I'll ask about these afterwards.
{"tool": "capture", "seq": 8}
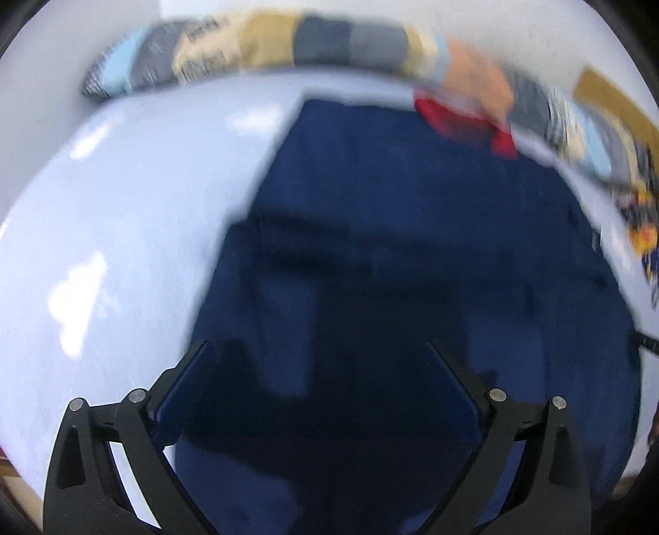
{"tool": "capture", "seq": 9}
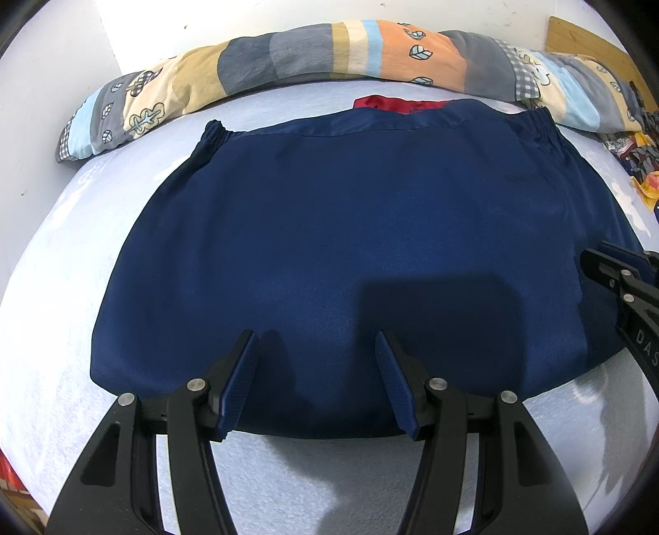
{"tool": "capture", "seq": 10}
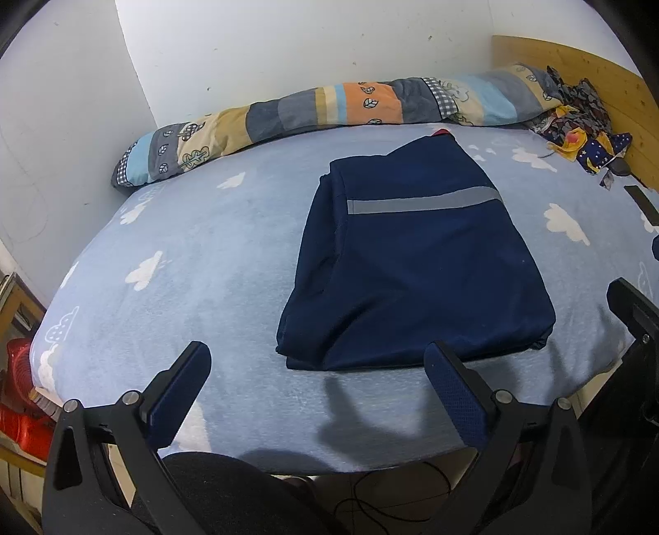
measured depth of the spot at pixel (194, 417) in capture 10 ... 19.0 centimeters
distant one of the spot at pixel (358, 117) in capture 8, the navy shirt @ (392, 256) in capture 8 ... The spot at pixel (358, 117) in capture 8
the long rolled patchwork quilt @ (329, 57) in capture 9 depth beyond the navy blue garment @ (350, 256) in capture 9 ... 19.2 centimeters
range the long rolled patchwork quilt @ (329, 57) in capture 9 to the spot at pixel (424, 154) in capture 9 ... 32.9 centimeters
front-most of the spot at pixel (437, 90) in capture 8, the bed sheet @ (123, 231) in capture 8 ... The bed sheet @ (123, 231) in capture 8
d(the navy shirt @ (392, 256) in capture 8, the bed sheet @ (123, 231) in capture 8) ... 24.3 centimeters
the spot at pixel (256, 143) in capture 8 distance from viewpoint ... 25.9 centimeters
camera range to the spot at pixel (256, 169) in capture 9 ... 19.4 centimeters
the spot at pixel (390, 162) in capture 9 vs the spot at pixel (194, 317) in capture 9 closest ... The spot at pixel (194, 317) in capture 9
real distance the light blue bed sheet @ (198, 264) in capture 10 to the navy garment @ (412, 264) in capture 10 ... 28.8 centimeters
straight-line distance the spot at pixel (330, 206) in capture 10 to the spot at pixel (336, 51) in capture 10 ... 108.5 centimeters
